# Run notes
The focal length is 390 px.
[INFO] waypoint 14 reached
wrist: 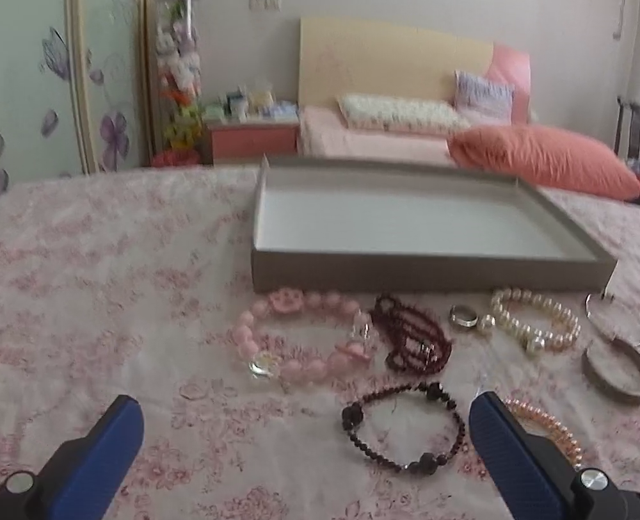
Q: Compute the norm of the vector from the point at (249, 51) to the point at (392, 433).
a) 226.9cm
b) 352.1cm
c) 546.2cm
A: a
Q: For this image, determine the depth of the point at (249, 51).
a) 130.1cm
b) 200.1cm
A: b
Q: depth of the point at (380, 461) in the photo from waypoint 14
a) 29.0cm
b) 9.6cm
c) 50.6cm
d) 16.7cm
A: d
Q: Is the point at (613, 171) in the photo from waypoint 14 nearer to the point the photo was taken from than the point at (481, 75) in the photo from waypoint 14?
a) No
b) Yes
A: b
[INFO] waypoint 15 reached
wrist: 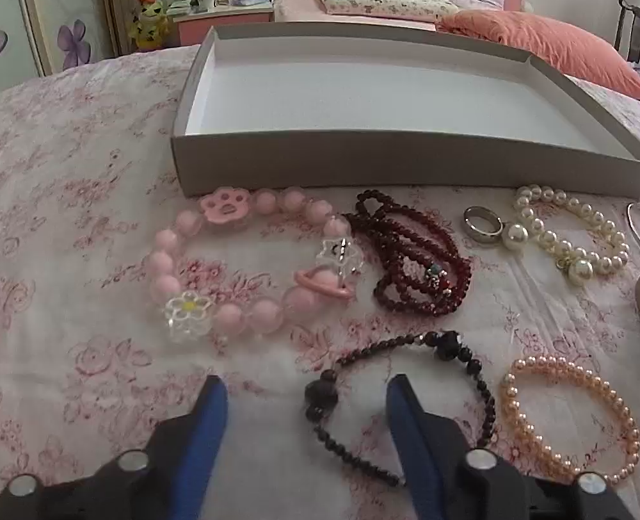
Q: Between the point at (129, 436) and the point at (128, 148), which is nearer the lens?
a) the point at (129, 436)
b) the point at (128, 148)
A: a
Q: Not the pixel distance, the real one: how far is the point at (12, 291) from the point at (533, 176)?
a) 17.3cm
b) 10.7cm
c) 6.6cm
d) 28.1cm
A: d
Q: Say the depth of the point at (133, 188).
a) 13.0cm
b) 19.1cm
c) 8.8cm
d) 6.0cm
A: b
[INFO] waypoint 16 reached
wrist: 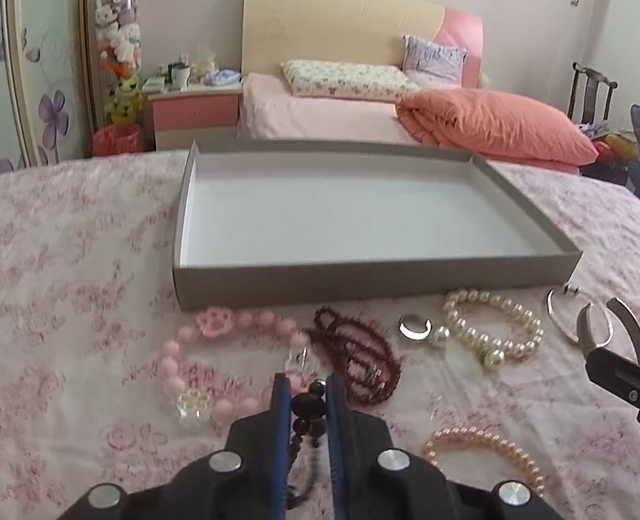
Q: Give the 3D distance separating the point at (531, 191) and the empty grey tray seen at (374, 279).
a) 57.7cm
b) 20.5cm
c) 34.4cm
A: c
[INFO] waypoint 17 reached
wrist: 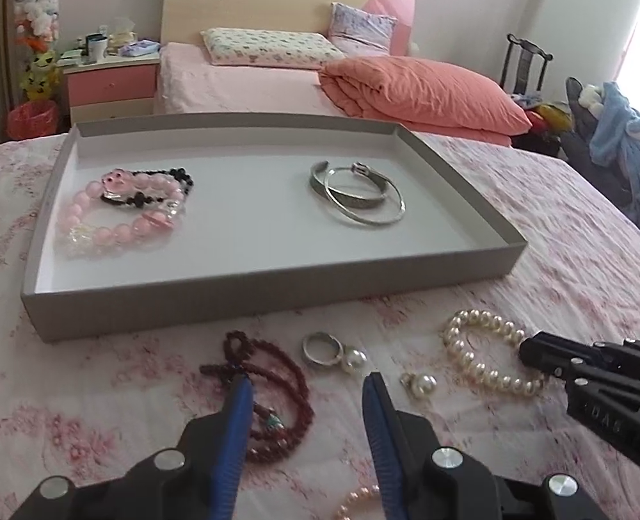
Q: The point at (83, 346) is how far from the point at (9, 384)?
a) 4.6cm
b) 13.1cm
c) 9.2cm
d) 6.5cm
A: a
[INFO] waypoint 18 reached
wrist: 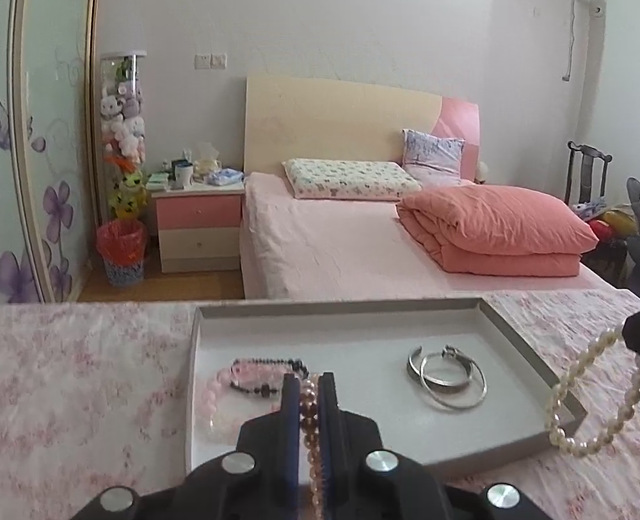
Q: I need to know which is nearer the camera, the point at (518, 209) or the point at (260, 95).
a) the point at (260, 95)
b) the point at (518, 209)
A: b
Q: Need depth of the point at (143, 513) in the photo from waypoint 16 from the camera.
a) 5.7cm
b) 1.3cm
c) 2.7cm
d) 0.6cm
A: a
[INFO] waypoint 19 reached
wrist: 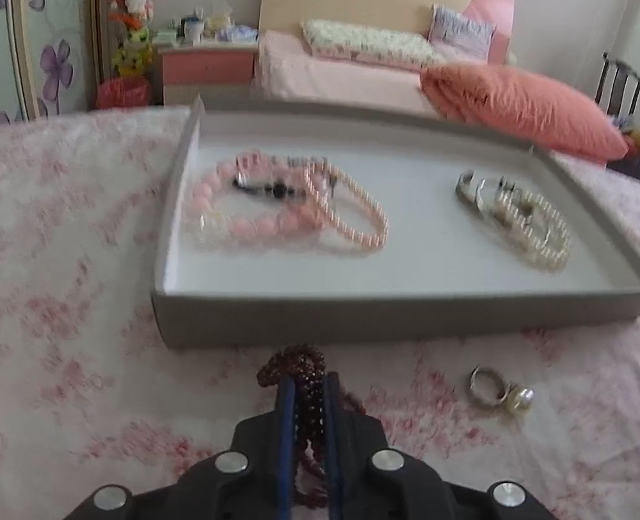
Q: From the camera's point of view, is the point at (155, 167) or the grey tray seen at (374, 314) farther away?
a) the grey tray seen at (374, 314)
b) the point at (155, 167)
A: b
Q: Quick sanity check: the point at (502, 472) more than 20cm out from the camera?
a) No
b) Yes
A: a
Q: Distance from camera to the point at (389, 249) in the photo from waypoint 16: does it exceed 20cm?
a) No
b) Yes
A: b
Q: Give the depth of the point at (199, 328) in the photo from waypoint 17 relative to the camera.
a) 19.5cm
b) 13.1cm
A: a
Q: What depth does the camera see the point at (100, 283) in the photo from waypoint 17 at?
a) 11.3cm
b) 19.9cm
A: b
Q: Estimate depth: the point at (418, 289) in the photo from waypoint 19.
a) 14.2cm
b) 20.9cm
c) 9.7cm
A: b
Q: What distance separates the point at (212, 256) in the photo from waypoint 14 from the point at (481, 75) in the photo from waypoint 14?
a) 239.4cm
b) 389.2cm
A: a
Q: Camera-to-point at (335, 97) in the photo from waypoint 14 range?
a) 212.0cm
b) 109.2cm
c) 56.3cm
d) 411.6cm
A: a
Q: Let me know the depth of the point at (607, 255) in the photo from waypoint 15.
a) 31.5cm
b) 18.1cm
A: b
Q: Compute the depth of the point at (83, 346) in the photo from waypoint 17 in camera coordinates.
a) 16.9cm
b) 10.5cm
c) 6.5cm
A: a
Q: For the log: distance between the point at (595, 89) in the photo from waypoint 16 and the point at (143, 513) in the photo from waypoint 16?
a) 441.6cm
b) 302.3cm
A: b
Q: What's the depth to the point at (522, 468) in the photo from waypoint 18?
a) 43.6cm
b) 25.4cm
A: b
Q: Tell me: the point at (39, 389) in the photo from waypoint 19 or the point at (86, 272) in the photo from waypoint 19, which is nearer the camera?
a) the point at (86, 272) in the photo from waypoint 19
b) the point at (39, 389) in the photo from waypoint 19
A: b
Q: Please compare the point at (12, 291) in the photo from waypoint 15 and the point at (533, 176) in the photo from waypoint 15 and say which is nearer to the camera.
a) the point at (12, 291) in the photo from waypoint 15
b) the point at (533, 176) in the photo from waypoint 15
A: a
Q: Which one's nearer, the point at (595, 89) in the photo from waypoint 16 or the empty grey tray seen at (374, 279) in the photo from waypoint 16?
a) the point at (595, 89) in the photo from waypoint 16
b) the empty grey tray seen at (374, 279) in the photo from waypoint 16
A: b
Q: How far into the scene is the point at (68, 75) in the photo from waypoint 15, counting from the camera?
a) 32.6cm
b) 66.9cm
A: a
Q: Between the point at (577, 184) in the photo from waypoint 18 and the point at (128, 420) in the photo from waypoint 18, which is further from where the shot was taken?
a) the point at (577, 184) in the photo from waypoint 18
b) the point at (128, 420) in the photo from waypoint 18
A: a
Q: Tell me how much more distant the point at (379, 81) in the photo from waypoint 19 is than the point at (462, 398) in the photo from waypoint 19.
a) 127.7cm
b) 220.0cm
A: a
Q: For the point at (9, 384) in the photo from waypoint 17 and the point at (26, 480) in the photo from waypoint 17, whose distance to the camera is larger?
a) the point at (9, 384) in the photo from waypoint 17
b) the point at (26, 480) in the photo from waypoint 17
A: a
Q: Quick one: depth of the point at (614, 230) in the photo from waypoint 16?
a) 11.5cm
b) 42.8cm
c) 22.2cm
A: b
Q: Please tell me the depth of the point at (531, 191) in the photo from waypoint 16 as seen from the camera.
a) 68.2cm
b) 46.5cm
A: b
